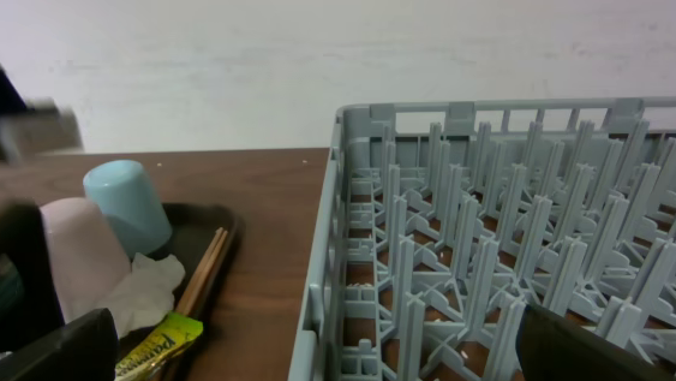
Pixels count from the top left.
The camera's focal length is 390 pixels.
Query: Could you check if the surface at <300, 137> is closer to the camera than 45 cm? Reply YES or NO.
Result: NO
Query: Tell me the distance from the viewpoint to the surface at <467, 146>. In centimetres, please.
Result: 47.7 cm
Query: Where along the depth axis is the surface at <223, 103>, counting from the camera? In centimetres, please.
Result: 58.9 cm
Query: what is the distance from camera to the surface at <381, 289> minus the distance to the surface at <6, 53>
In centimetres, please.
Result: -23.5 cm
